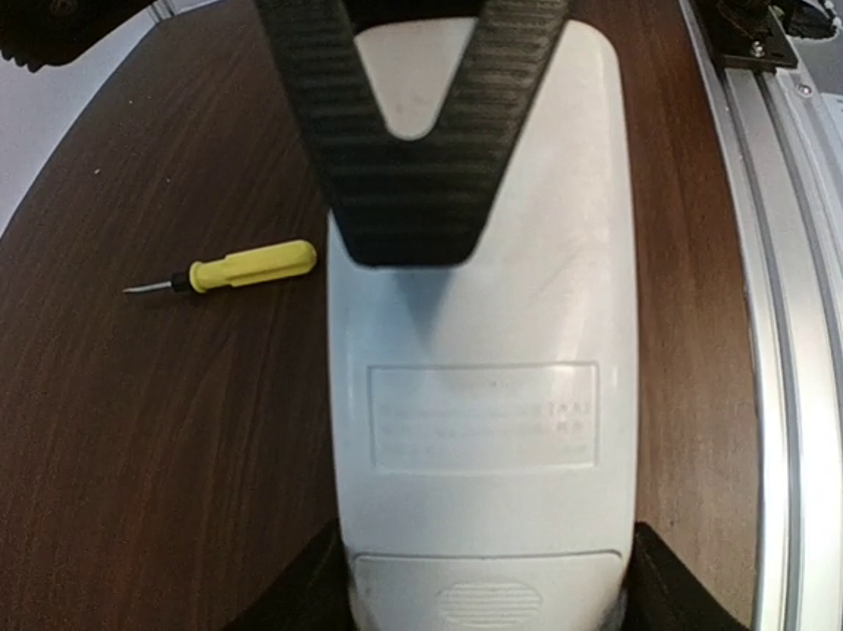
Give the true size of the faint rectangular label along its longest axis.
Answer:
37 mm
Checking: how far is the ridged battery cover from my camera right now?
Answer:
76 mm
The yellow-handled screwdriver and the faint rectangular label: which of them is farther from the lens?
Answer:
the yellow-handled screwdriver
